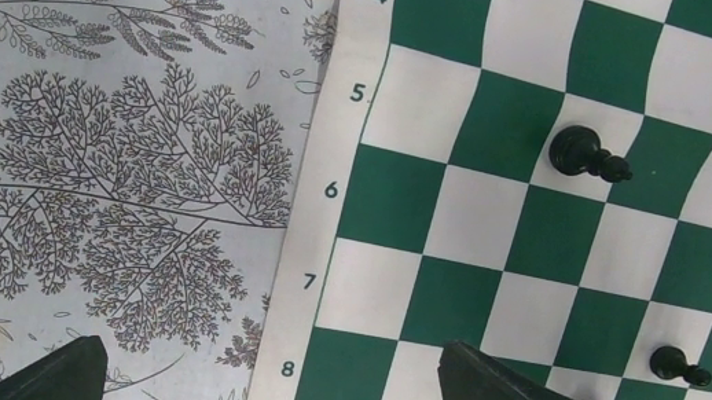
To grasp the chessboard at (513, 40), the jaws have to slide right.
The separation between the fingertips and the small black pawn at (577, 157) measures 16 cm.
